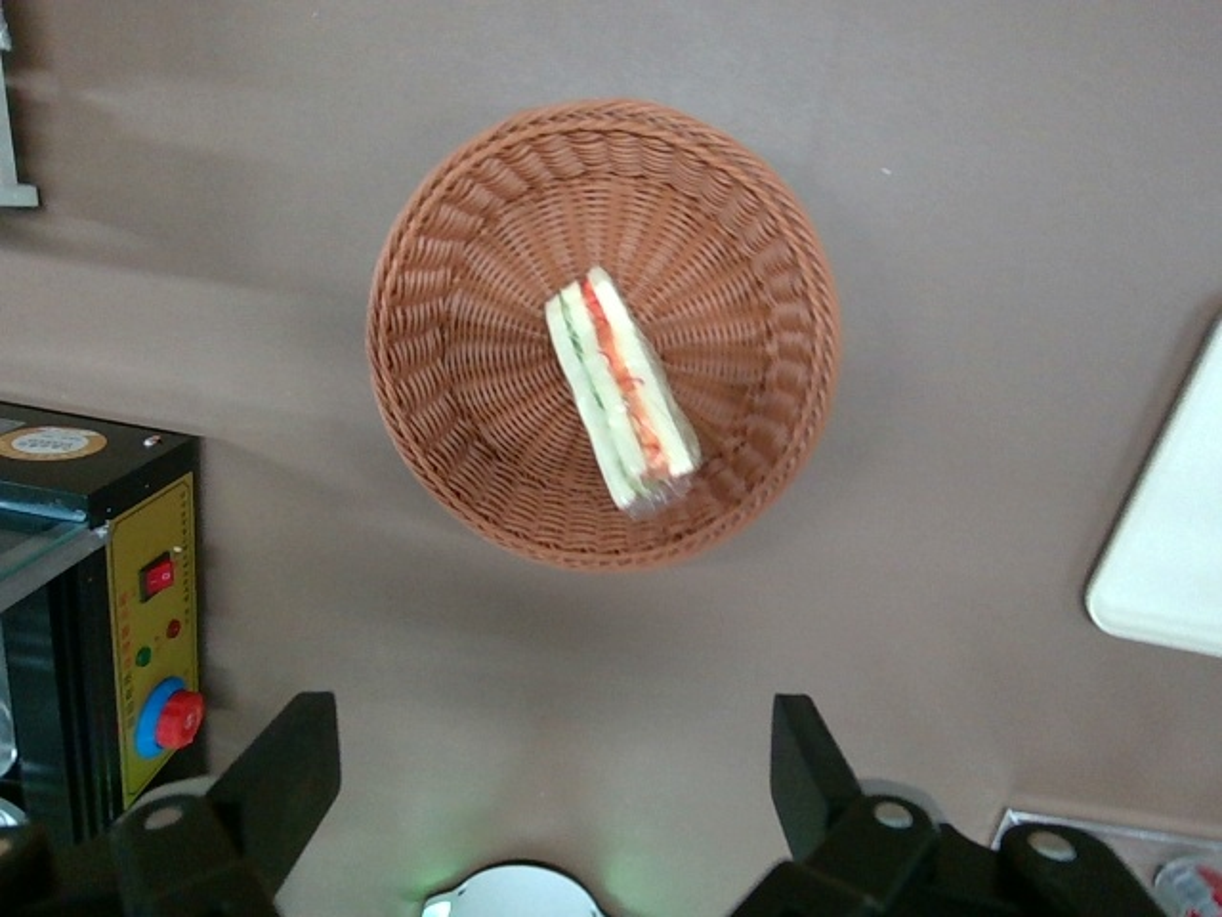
Which item needs a wide doorway for the arm to carry it through, the sandwich or the basket at (634, 190)? the basket
Compared with the basket at (634, 190), is the sandwich the object that calls for a wider grip from the robot hand? no
